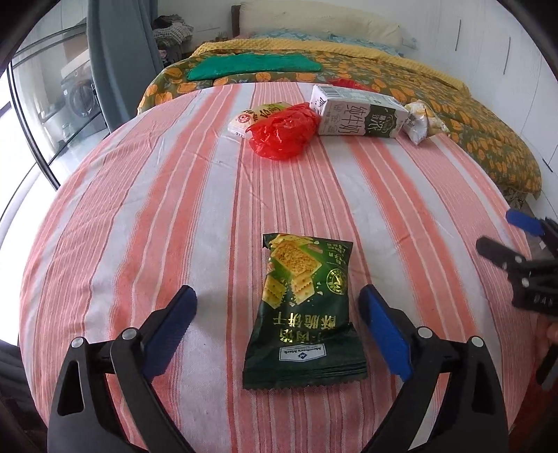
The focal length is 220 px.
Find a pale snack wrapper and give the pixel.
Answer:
(256,117)

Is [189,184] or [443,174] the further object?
[443,174]

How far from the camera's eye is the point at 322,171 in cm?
18.0

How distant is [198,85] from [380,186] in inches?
17.86

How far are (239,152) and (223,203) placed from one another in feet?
0.234

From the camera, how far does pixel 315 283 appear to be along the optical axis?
10.1 cm

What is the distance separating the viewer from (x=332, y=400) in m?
0.079

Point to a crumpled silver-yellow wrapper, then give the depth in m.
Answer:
(424, 121), 0.209 m

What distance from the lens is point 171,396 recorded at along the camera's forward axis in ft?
0.251

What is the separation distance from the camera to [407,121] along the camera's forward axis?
0.223m

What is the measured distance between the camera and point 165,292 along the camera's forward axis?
0.113m

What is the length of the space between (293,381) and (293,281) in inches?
1.90

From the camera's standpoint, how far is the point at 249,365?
0.081 meters

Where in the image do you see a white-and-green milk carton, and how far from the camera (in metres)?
(359, 117), 0.199 metres

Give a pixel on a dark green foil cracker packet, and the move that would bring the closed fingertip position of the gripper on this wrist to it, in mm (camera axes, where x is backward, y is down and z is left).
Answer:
[302,310], offset (35, 2, -11)

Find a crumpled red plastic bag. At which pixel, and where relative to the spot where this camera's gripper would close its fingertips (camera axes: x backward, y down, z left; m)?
(283, 131), offset (-0.035, -0.121, -0.005)

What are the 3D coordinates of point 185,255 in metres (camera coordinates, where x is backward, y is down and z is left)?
(-0.129, 0.014, 0.060)

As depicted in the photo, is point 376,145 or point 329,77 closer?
point 376,145

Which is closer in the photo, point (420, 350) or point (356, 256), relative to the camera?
point (420, 350)

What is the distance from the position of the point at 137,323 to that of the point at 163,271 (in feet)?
0.125

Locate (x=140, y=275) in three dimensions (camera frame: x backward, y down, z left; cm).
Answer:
(-11.8, 2.8, 9.2)

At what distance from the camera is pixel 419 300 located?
0.109 meters
